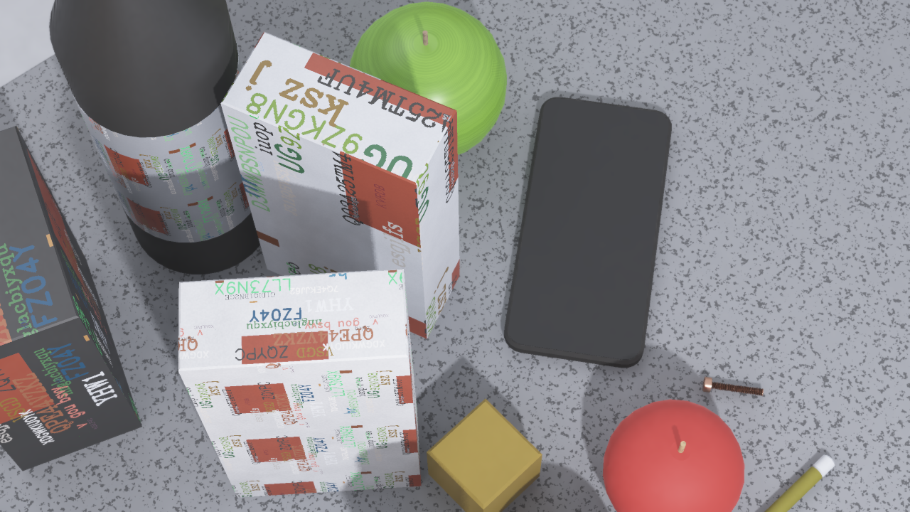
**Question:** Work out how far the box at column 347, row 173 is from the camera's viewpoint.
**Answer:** 27.8 inches

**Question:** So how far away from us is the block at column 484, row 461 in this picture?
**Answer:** 30.6 inches

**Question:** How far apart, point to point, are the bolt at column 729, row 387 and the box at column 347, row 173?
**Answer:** 9.5 inches

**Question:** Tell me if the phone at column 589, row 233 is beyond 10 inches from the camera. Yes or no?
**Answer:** yes

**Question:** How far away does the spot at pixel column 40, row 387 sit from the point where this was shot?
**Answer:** 29.2 inches

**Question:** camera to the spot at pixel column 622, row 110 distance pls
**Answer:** 35.0 inches

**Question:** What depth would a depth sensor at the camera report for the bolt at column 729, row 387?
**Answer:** 32.6 inches

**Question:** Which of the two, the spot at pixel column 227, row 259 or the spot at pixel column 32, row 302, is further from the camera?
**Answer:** the spot at pixel column 227, row 259

